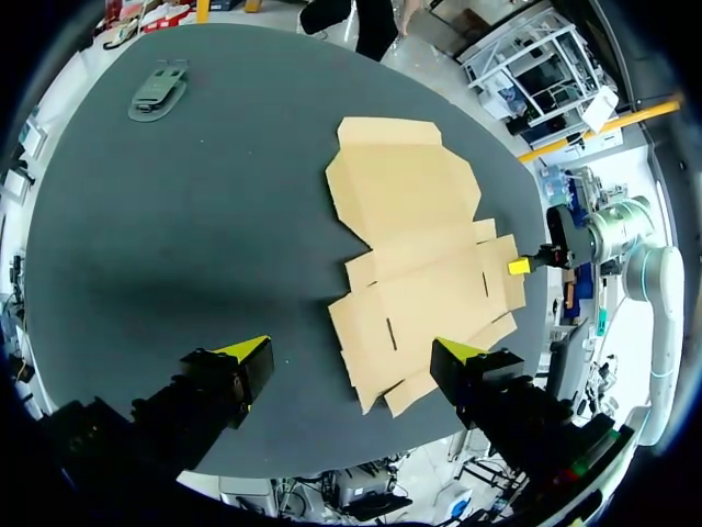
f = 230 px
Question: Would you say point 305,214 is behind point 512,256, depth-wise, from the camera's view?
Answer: No.

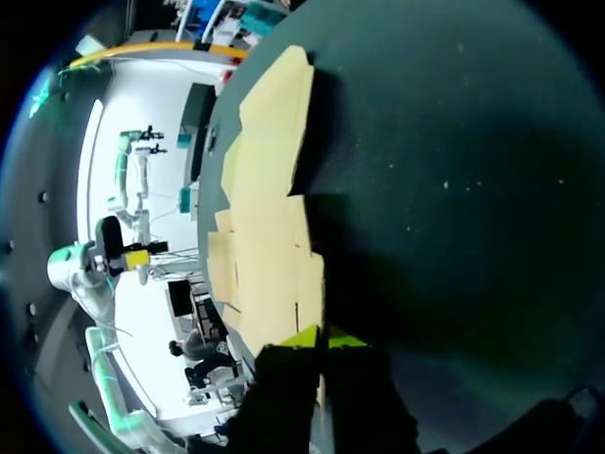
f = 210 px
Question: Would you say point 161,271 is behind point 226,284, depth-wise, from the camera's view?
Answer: Yes.

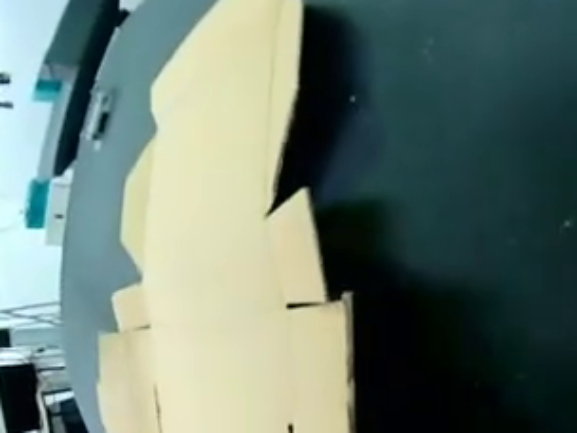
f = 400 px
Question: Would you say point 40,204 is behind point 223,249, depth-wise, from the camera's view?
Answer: Yes.

